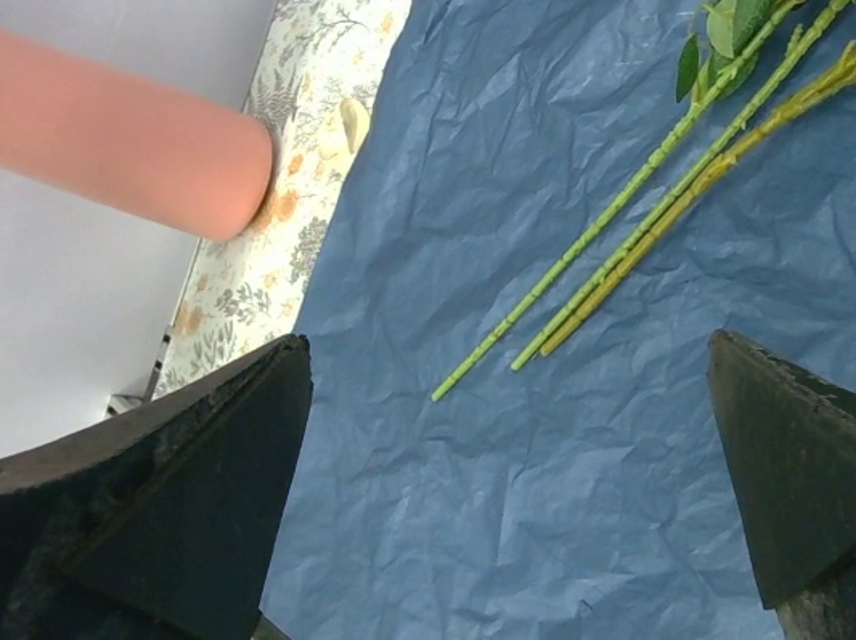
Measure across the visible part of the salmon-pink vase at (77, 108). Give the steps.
True size ≈ 10.1 cm
Edges: (51, 184), (93, 63)
Apparent size = √((93 − 51)² + (184 − 63)²) = 128 px
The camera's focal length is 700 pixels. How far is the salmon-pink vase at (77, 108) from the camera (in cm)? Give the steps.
Depth = focal length × true size ÷ apparent size = 700 × 10.1 ÷ 128 = 55.2 cm
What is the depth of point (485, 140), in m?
0.436
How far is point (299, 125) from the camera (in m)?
0.627
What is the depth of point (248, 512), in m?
0.114
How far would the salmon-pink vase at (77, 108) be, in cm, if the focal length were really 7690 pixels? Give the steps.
Depth = focal length × true size ÷ apparent size = 7690 × 10.1 ÷ 128 = 606.8 cm
